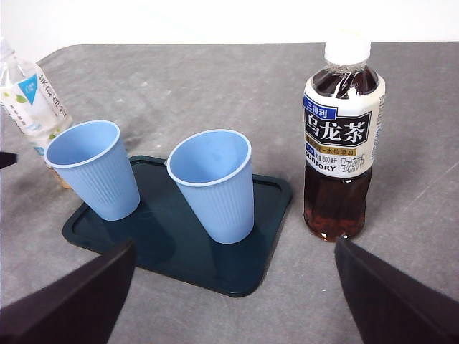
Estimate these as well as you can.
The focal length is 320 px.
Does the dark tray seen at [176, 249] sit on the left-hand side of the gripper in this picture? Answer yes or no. Yes.
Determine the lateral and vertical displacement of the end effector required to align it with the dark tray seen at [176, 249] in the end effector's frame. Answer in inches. Left: 2.6 inches and down: 5.5 inches.
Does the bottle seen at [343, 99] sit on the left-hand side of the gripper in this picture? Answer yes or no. No.
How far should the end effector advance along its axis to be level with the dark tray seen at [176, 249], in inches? Approximately 8.0 inches.
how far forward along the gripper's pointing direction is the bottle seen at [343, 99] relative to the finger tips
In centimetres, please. Approximately 12.1 centimetres.
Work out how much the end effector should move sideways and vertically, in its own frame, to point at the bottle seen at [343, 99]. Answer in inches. Right: 2.9 inches and up: 1.5 inches.
